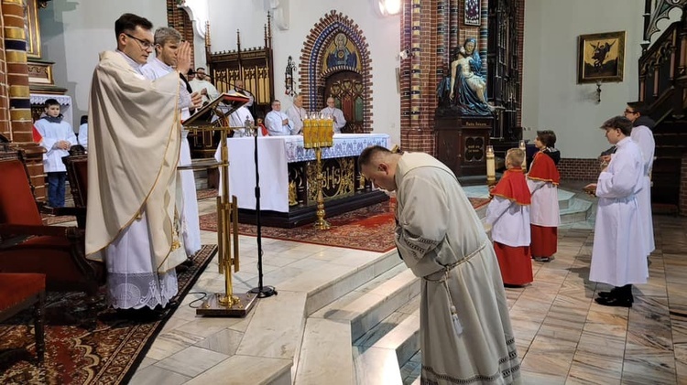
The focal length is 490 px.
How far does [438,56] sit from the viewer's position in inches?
403

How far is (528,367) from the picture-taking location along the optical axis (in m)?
3.31

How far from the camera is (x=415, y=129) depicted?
1027 centimetres

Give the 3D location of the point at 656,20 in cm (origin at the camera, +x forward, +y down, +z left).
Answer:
(991, -351, -638)

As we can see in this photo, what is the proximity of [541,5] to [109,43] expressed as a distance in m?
11.2

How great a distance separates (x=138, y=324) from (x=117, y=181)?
0.91 m

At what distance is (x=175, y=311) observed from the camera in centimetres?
328

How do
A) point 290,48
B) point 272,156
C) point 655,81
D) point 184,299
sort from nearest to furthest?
1. point 184,299
2. point 272,156
3. point 655,81
4. point 290,48

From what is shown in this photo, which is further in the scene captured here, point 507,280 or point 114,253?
point 507,280

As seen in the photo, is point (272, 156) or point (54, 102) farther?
point (54, 102)

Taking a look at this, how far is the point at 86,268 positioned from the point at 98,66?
1182 mm

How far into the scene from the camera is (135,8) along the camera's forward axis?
11.6 metres

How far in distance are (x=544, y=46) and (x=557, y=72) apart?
0.83 metres

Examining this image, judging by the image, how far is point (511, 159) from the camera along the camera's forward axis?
4.74 meters

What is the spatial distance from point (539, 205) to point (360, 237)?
221 cm

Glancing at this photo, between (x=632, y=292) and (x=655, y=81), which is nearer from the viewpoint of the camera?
(x=632, y=292)

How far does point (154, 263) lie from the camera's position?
9.52ft

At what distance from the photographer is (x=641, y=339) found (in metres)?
3.71

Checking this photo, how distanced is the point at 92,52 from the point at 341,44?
5.63m

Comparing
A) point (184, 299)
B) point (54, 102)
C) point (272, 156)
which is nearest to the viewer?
point (184, 299)

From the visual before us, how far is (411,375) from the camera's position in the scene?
333cm

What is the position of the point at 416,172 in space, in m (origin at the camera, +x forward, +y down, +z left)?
(2.24, -0.09, -0.34)

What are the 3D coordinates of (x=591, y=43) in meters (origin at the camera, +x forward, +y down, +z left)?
(12.77, -3.92, -6.51)
